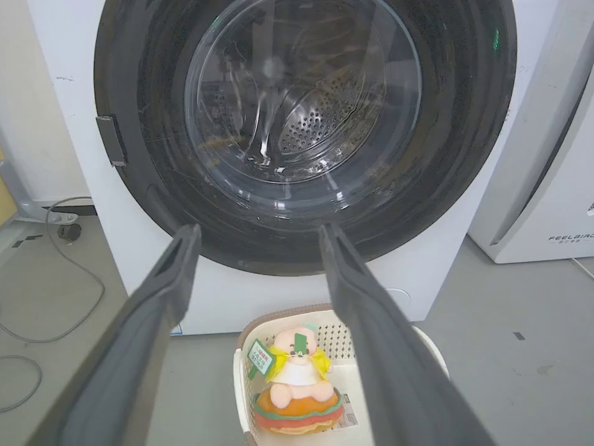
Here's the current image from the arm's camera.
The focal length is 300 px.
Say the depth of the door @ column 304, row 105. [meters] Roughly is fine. Maybe 0.43m.
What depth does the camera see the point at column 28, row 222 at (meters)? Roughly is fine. Somewhere near 0.92m.
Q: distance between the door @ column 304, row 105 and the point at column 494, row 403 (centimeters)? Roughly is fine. It's about 64cm.
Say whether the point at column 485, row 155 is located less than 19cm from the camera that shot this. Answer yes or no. No
